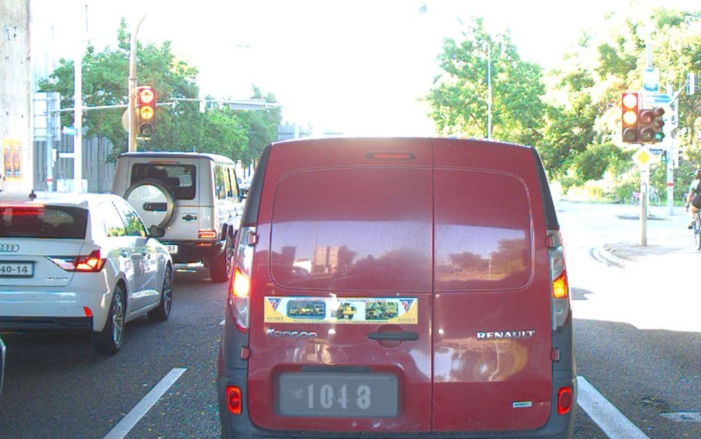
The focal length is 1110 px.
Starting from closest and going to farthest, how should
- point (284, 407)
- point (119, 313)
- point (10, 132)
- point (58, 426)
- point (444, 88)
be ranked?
point (284, 407) → point (58, 426) → point (119, 313) → point (10, 132) → point (444, 88)

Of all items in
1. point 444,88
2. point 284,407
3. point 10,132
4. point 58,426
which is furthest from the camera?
point 444,88

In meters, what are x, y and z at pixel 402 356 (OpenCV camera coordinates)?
(0.24, 0.59, 5.05)

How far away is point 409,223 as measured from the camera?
16.7 feet

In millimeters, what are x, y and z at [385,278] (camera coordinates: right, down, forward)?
(159, 255, 5053)

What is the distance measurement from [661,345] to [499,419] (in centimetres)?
642

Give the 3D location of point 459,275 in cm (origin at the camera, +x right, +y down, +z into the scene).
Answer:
(50, 25, 508)

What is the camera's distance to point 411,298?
16.7ft

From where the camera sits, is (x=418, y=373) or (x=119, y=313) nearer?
(x=418, y=373)

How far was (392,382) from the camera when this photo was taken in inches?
198

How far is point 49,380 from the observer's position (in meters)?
8.91

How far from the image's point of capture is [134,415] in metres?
7.63

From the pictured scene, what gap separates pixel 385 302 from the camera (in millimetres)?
5065

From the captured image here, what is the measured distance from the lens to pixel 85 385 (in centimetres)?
878

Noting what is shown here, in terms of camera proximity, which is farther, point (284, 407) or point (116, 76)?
point (116, 76)

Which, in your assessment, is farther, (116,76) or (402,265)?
(116,76)

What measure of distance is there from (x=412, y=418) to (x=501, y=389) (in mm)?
424

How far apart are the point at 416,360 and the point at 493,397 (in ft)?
1.31

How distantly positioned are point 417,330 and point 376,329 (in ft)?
0.62

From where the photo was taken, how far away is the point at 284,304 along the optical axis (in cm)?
514

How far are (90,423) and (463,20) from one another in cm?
6985

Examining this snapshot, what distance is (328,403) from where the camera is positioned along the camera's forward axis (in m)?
5.04

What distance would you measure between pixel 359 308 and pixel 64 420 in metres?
3.16
